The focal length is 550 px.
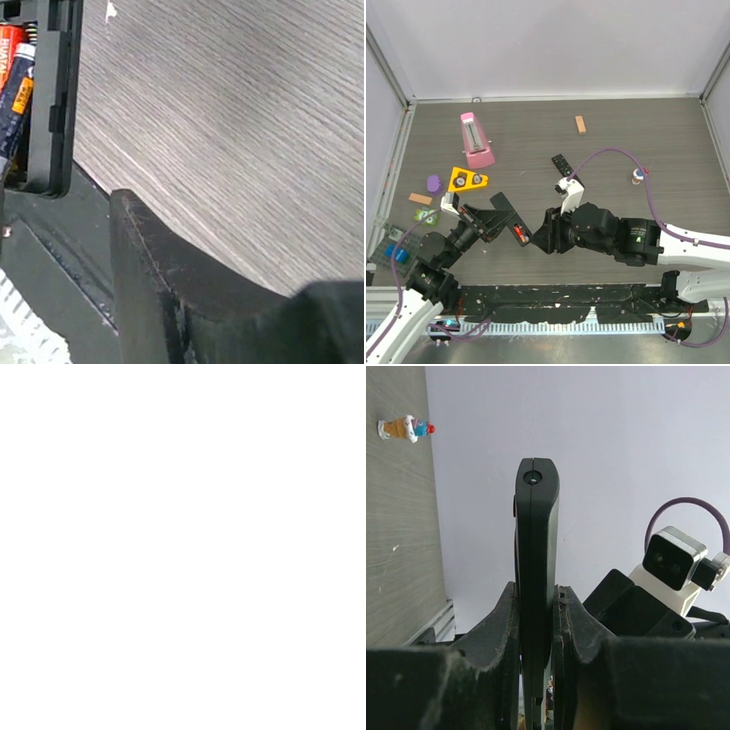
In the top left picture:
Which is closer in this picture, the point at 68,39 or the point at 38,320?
the point at 68,39

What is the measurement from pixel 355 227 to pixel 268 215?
0.045 metres

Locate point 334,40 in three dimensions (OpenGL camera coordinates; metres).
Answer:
(0.082, 0.079, -0.322)

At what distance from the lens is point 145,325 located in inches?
3.37

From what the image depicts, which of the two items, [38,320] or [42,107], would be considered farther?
[38,320]

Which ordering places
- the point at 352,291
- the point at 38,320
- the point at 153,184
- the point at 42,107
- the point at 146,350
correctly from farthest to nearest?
1. the point at 38,320
2. the point at 153,184
3. the point at 42,107
4. the point at 146,350
5. the point at 352,291

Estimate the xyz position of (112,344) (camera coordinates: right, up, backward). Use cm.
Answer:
(-4.7, -10.6, -36.5)

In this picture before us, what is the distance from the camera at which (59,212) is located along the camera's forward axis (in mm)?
386

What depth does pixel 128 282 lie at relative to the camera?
10.5cm

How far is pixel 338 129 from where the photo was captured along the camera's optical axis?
32.0 cm

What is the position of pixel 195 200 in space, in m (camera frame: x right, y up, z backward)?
(0.006, -0.011, -0.350)

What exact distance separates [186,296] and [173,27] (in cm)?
30.3

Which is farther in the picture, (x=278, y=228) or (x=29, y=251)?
(x=29, y=251)

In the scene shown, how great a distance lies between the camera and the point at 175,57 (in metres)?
0.357

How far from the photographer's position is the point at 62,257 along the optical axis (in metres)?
0.384

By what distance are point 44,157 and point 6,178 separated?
14mm

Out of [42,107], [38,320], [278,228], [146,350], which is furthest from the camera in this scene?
[38,320]

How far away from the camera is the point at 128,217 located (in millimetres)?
117

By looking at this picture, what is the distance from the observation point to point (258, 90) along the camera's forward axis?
1.106 feet

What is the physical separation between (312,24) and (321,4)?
12 mm

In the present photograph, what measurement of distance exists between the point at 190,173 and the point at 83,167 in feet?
0.262

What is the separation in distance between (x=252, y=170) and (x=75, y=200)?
12.5 centimetres

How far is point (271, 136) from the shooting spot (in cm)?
33.4
